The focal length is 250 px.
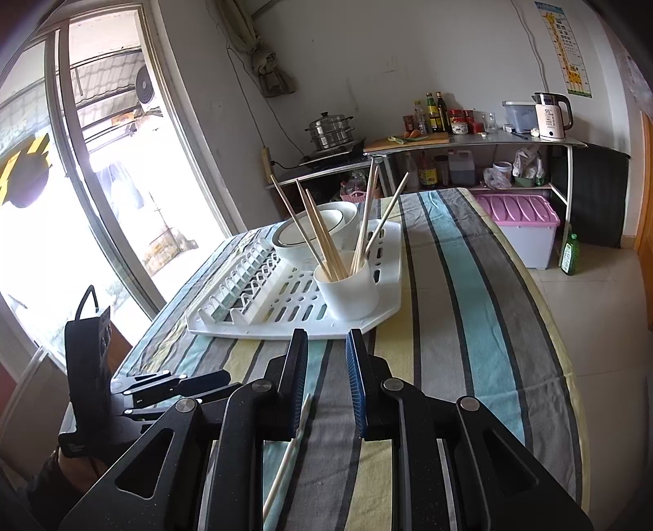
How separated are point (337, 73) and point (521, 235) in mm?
1478

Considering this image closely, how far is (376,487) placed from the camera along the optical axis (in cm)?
14.7

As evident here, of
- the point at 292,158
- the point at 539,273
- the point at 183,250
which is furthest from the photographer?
the point at 183,250

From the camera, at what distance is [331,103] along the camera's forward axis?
56.00 inches

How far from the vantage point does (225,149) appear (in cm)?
118.6

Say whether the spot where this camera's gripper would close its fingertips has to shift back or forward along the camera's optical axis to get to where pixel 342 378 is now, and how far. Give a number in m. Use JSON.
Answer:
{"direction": "forward", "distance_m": 0.123}

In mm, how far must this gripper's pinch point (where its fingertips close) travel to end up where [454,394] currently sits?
155

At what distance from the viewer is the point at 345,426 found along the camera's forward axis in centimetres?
20.5

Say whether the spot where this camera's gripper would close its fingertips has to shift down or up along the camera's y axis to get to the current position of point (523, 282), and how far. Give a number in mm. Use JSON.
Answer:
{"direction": "up", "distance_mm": 25}

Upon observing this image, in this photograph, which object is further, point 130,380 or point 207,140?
point 207,140

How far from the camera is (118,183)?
1854 mm

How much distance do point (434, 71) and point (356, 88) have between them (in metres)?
0.525

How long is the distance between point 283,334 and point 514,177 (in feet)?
5.072

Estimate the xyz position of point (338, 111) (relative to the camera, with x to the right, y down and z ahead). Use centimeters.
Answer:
(9.3, -109.5, 144.3)

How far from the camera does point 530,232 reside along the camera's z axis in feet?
3.075

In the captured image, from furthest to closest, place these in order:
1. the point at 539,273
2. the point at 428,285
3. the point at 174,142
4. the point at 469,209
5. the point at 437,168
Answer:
1. the point at 437,168
2. the point at 174,142
3. the point at 539,273
4. the point at 469,209
5. the point at 428,285

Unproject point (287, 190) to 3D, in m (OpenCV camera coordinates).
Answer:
(-0.240, -0.547, 1.569)

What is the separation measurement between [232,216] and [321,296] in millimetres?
1171

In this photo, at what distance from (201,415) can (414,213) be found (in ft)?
1.731

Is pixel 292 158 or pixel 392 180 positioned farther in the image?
pixel 292 158

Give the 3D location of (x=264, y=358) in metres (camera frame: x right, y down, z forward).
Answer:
(-0.079, 0.110, 0.311)

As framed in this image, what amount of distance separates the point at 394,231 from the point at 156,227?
3.892 metres

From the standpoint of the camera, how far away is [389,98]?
1.261 metres

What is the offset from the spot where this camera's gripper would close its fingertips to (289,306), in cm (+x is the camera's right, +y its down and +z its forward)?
(-5.5, 1.2, 24.8)

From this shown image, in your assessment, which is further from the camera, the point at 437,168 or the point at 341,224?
the point at 437,168

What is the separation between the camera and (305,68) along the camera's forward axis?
1.297 m

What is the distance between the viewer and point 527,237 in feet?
3.157
